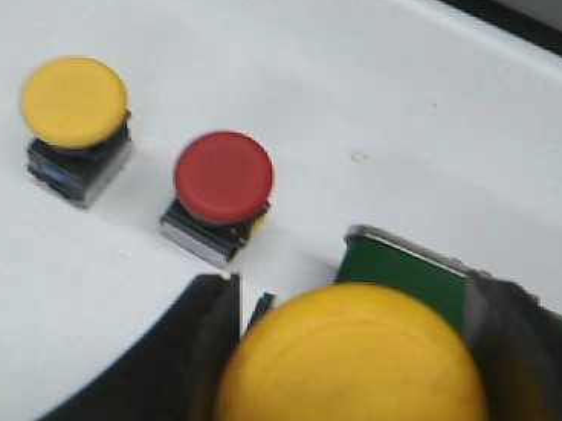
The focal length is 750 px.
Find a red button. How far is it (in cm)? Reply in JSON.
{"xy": [223, 170], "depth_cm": 28.3}
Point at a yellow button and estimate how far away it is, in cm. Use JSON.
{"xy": [74, 98], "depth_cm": 27.9}
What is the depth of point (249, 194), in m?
0.282
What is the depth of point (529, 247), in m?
0.387
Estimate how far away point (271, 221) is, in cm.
35.7
